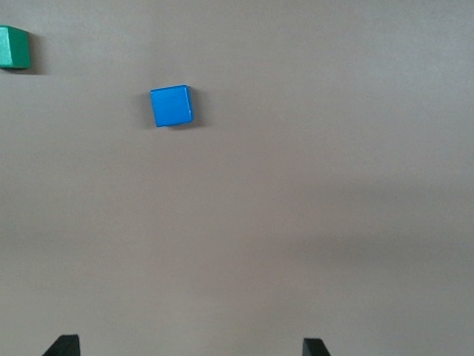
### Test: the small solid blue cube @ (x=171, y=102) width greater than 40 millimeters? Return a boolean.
true

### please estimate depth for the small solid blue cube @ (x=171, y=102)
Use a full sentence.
Along the camera's viewing axis, the small solid blue cube @ (x=171, y=102) is 508 millimeters out.

